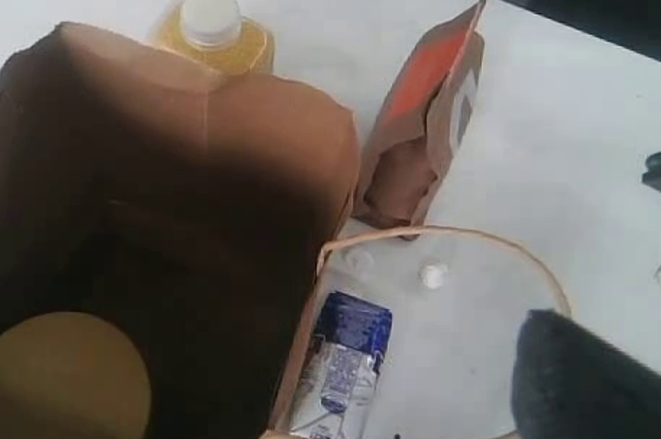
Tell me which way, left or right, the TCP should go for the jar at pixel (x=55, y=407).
Left
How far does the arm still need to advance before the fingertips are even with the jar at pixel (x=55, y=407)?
182 mm
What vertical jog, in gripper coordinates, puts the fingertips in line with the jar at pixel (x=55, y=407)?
Down by 156 mm
